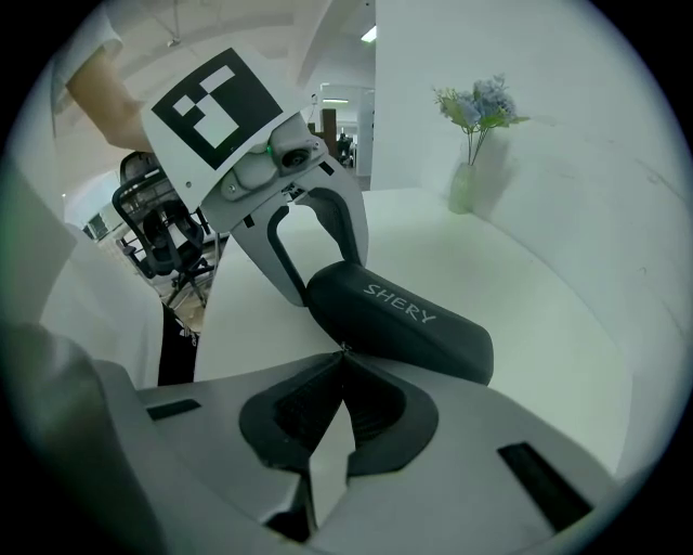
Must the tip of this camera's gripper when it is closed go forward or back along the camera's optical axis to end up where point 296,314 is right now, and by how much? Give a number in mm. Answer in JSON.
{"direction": "forward", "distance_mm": 62}

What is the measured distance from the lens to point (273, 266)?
127mm

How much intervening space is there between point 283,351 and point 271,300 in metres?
0.07

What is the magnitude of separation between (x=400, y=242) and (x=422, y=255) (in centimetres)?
4.7

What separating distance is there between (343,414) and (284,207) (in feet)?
0.56

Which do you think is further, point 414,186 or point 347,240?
point 414,186

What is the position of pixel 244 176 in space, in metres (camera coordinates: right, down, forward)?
(-0.064, -0.062, 0.085)

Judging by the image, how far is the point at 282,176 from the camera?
0.338 ft

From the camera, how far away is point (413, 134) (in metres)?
0.48

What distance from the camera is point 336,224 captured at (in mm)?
158

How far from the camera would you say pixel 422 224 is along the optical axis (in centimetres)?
31.9

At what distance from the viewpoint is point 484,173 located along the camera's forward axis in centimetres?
30.6

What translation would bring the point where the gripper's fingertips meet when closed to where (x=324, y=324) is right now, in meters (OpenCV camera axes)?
(-0.010, -0.013, 0.018)

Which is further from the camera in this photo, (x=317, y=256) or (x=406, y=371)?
(x=317, y=256)

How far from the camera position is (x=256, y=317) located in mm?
165

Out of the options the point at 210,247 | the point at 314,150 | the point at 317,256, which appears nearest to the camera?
the point at 314,150

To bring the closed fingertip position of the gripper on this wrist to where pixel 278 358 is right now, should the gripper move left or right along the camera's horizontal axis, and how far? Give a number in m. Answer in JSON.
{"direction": "left", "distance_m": 0.054}

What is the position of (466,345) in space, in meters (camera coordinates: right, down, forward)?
(0.090, 0.053, 0.100)

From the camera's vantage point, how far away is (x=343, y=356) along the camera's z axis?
10.2 cm

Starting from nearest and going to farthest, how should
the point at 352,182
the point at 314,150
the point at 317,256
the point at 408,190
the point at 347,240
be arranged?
the point at 314,150 < the point at 352,182 < the point at 347,240 < the point at 317,256 < the point at 408,190

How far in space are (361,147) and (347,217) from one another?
159.95 inches

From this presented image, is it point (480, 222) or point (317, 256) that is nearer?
point (317, 256)

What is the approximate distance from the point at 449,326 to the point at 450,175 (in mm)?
521

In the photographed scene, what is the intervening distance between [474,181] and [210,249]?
2312mm

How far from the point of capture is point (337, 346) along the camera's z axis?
14.4cm

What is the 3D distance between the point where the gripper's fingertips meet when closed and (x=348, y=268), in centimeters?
6.8

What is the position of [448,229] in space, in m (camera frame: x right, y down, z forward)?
(0.217, -0.095, 0.307)
